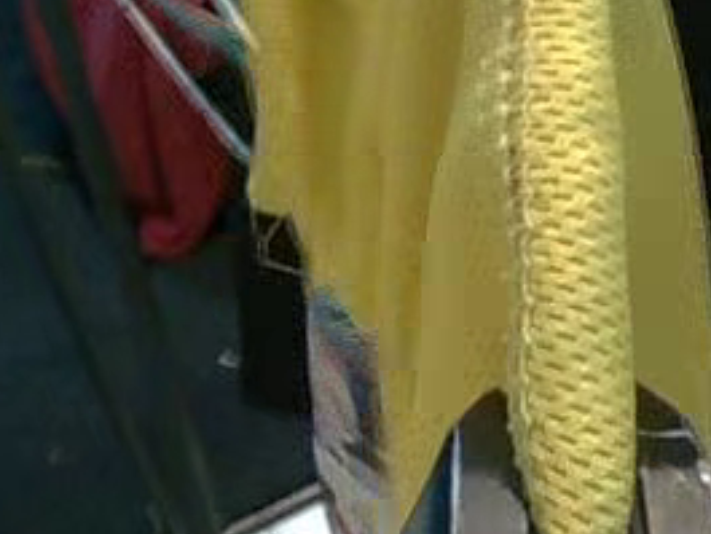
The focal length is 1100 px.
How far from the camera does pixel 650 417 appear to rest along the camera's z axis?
0.265ft

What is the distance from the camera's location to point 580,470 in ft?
0.245

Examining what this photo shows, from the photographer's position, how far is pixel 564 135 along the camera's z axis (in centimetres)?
8.1

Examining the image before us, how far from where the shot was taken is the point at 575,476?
0.075 meters

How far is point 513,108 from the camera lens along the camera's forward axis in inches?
3.31
